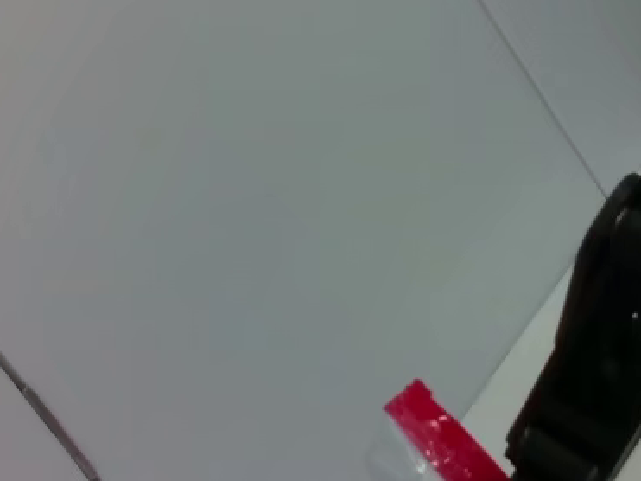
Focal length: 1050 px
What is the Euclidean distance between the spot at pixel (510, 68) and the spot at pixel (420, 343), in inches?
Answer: Looks like 7.5 inches.
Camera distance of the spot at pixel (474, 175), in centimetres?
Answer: I'd estimate 58.0 centimetres.
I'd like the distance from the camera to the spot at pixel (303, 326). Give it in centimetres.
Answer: The camera is 48.1 centimetres from the spot at pixel (303, 326).
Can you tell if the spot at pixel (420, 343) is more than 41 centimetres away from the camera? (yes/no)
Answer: yes
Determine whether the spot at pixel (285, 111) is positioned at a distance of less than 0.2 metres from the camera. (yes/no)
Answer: no
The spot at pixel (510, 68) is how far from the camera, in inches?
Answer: About 24.4 inches from the camera.
